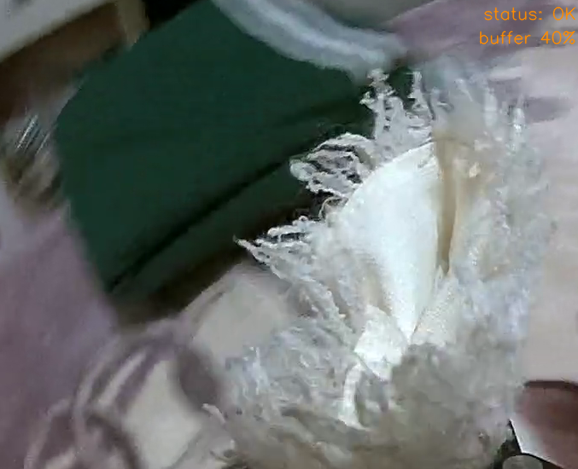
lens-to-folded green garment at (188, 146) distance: 17.1 inches
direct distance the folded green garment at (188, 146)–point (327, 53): 6.0 inches
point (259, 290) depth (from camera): 17.2 inches
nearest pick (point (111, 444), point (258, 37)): point (111, 444)
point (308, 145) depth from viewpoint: 16.4 inches
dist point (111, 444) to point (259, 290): 7.0 inches
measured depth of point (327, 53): 18.1 inches
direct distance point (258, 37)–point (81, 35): 29.4 inches
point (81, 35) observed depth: 41.2 inches
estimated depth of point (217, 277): 17.9 inches
